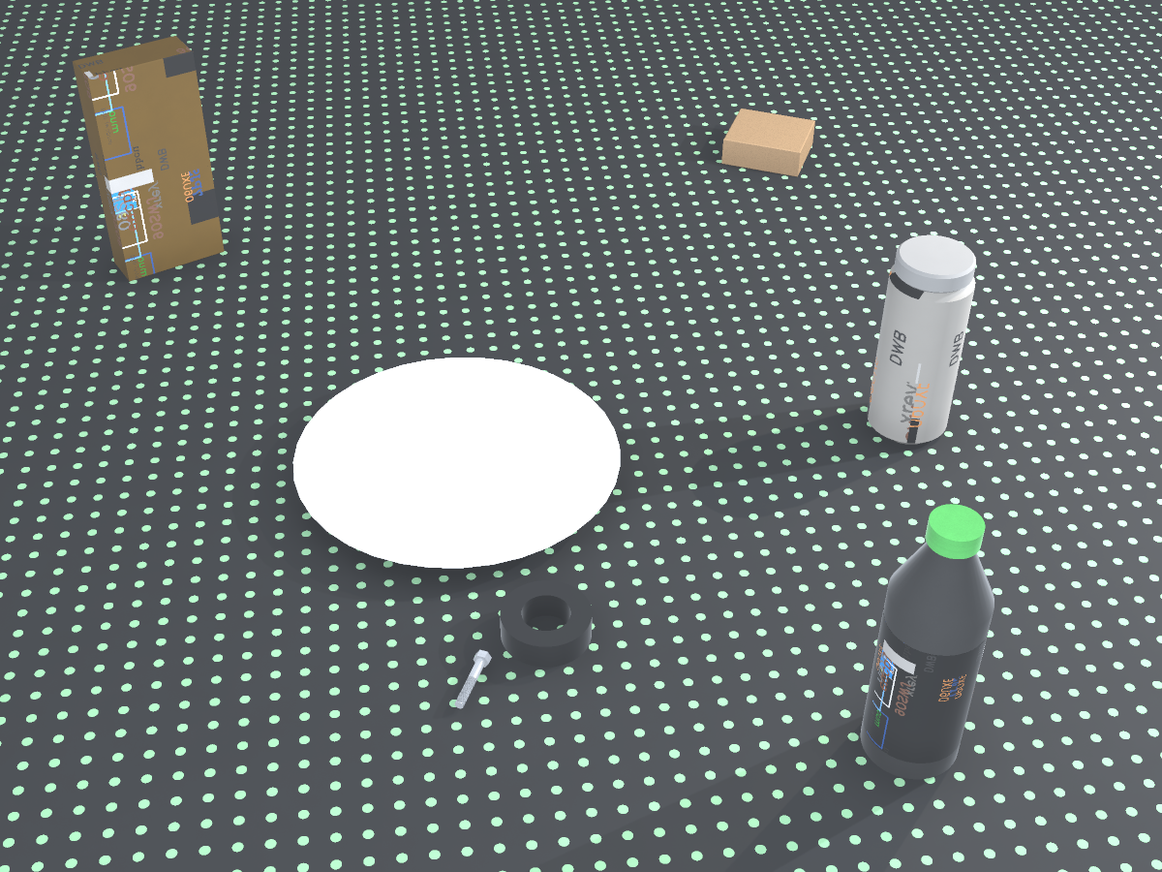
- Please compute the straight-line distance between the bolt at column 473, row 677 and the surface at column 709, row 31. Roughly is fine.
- 98 centimeters
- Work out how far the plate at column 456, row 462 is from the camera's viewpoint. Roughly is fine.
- 116 centimeters
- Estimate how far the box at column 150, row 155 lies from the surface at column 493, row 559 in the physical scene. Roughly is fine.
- 49 centimeters
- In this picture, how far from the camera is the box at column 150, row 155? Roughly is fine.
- 129 centimeters
